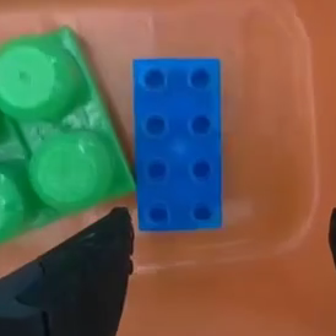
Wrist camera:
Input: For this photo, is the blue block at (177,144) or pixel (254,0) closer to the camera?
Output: the blue block at (177,144)
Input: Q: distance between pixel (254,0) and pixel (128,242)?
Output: 11.0 centimetres
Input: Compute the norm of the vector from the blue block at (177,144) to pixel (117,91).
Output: 4.5 centimetres
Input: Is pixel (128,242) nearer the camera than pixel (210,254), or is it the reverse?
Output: pixel (128,242)
